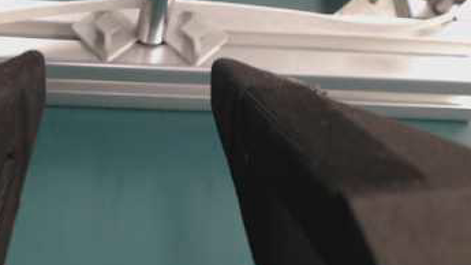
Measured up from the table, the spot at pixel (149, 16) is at 4.5 cm.
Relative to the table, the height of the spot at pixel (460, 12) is 2.6 cm.
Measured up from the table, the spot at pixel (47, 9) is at 2.9 cm.
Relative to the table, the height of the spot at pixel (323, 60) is 2.4 cm.
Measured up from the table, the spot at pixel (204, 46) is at 3.1 cm.
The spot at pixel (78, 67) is 2.7 cm above the table.
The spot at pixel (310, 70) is 2.5 cm above the table.
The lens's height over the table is 29.7 cm.
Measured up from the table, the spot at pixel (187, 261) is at 0.0 cm.
